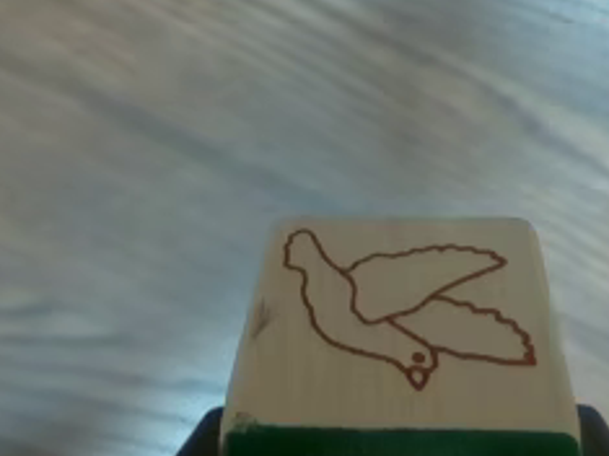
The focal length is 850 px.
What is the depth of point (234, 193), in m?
0.336
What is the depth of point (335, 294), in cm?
8.8
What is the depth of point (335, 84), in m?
0.324
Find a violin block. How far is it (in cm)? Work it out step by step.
Position in the image: (397, 415)
Edges: (224, 422), (576, 422)
Span in pixels = 576 - 224 = 352 px
True span: about 3.1 cm
Distance = focal length * true span / span in pixels = 850 * 3.1 / 352 = 7.5 cm
